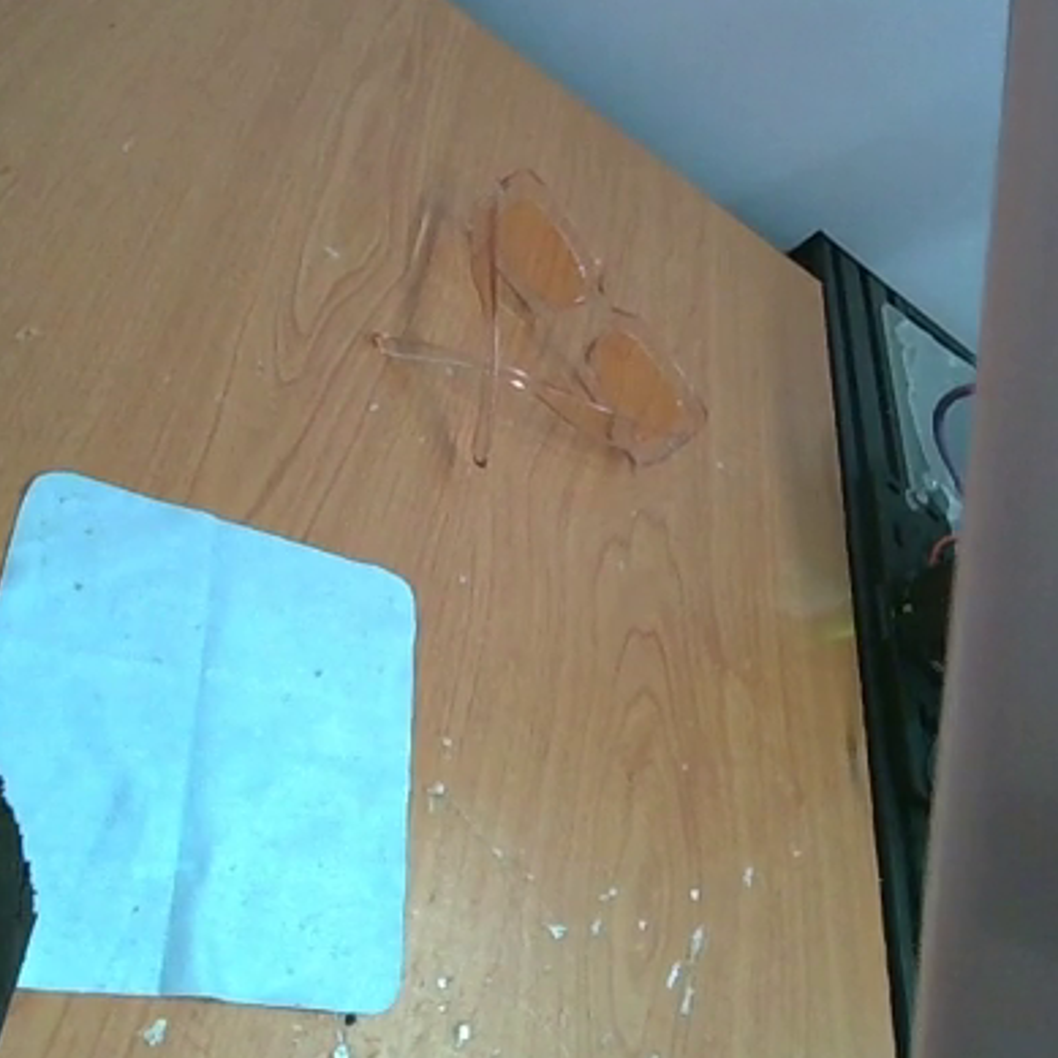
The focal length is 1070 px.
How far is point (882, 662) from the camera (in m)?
0.523
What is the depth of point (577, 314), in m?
0.530
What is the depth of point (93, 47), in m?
0.421
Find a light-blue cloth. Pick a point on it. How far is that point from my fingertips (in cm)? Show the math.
Where the fingertips would meet: at (525, 836), depth: about 9.5 cm
Light-blue cloth: at (189, 703), depth: about 31.1 cm
Ahead = object depth - fingertip depth = 31.1 - 9.5 = 21.6 cm
Right of the fingertips: about -9.6 cm
Down from the fingertips: about 4.0 cm
Distance = sqrt(ahead^2 + right^2 + down^2) = sqrt(21.6^2 + (-9.6)^2 + 4.0^2) = 24.0 cm
